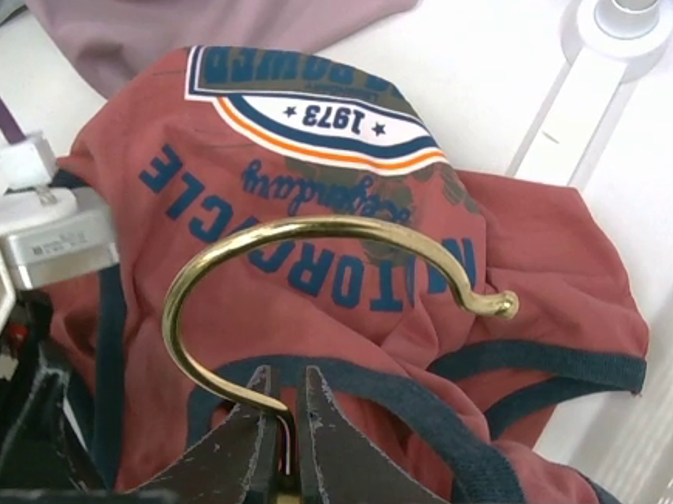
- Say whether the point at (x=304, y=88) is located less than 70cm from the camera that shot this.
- Yep
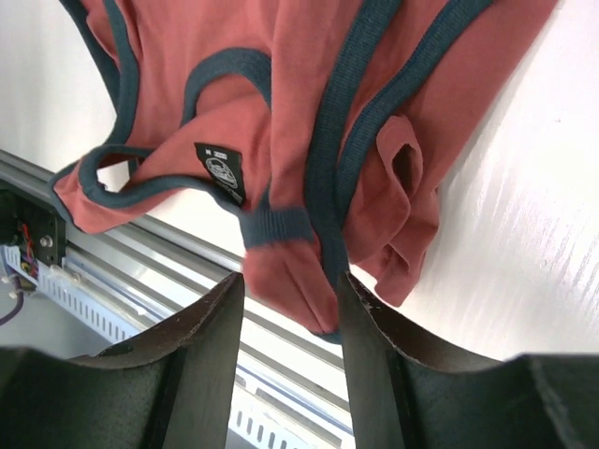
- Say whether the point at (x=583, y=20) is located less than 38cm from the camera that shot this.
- Yep
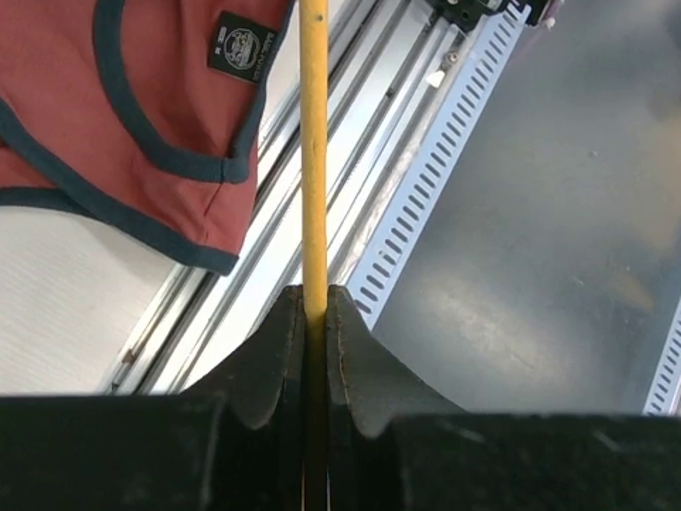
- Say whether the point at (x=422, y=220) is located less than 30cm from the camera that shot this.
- Nope
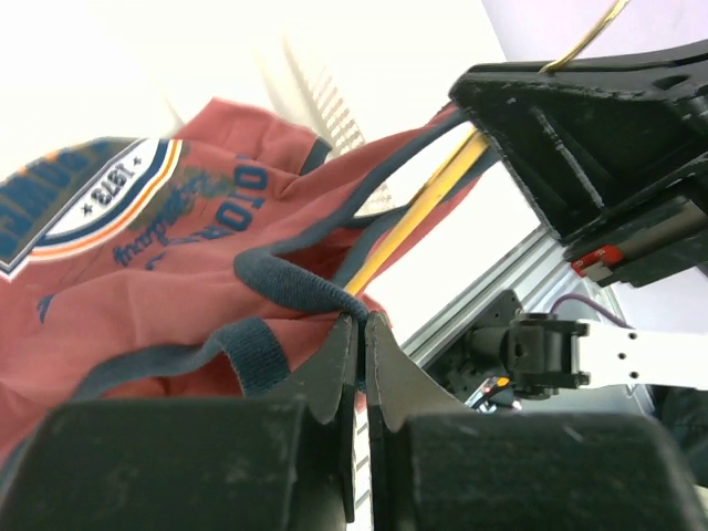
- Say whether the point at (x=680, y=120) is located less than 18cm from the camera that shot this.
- Yep
